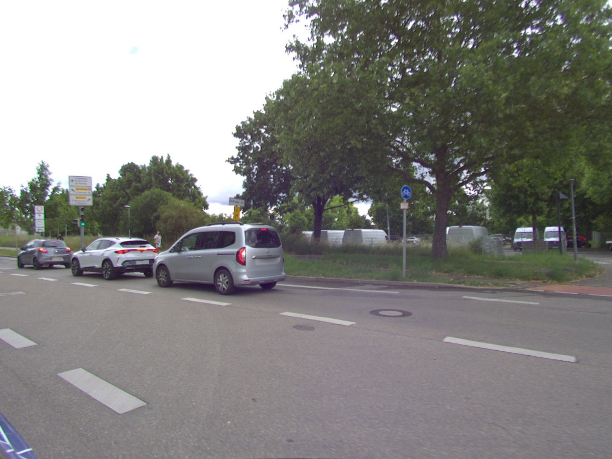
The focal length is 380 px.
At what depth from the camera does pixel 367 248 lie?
2626 centimetres

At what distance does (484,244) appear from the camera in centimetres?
2418

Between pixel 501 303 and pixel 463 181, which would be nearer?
pixel 501 303

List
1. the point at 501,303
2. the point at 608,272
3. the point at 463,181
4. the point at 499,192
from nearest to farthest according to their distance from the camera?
the point at 501,303, the point at 608,272, the point at 463,181, the point at 499,192

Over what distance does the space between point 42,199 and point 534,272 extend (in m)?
33.6

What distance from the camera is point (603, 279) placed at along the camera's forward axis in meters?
12.2

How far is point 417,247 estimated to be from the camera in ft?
81.8

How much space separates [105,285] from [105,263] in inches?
55.9

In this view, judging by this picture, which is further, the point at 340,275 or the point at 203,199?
the point at 203,199

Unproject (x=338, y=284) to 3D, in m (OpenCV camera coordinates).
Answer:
(1.02, 1.72, 12.21)

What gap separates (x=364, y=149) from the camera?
47.6ft

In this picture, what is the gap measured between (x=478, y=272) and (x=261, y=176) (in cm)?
1758

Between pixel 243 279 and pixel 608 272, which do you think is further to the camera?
pixel 608 272

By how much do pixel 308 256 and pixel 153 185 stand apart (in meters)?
27.2

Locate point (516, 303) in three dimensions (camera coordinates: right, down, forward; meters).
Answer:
(4.55, 1.55, 8.40)

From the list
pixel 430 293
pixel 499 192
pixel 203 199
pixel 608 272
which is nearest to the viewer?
pixel 430 293

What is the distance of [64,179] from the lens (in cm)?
2731

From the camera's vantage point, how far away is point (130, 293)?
1047 cm

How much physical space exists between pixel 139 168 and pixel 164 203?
41.5ft

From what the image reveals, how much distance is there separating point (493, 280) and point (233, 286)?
26.2ft

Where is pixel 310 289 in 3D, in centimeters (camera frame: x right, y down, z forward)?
(12, 169, 1114)

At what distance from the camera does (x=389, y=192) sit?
25118 millimetres

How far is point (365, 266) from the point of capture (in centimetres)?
1626
